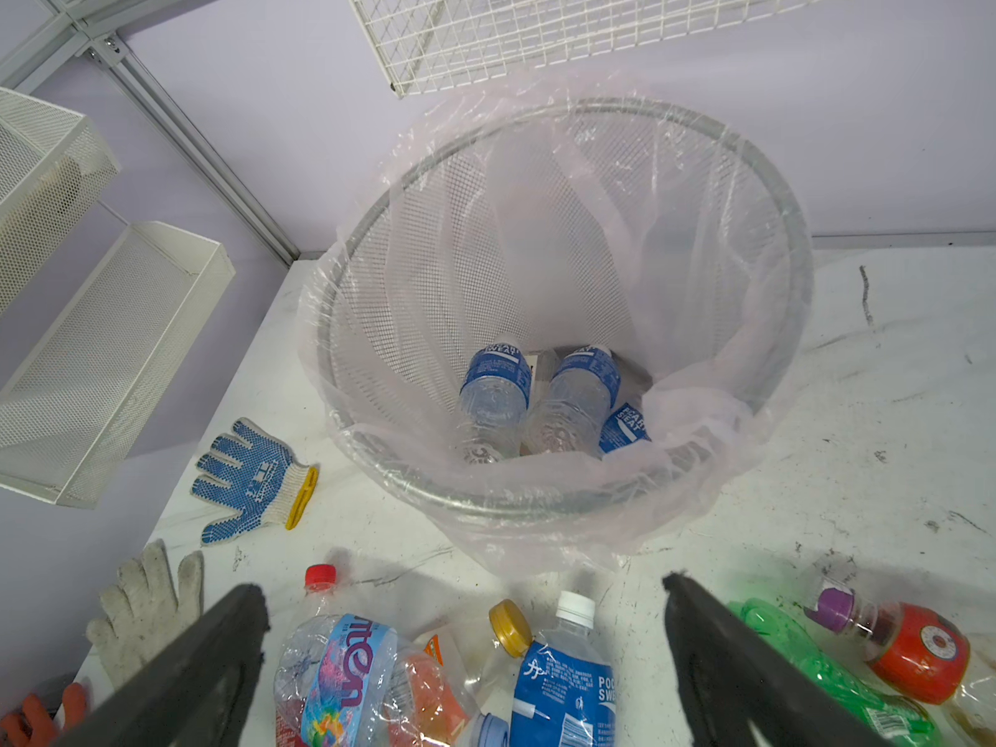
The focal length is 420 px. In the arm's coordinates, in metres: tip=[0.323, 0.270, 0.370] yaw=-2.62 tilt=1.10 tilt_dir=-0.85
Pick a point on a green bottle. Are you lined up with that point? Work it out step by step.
Green bottle: pixel (895, 717)
Where the gripper would land if it went straight down: (593, 645)
Offset right in the image ≈ 0.175 m
Offset up in the image ≈ -0.037 m
Image right, in the arm's axes = (cos(yaw), sin(yaw)) = (cos(-2.62), sin(-2.62)) = (-0.867, -0.498)
Image up, in the arm's axes = (-sin(yaw), cos(yaw)) = (0.498, -0.867)
Move = offset right × image right + offset up × image up = 0.175 × (-0.867, -0.498) + (-0.037) × (0.498, -0.867) = (-0.170, -0.055) m
Goal = tip + move = (0.323, 0.270) + (-0.170, -0.055) = (0.153, 0.215) m
Distance to move = √((-0.170)² + (-0.055)²) = 0.179 m
Lined up (within 0.02 m)? 0.179 ≥ 0.02, so no
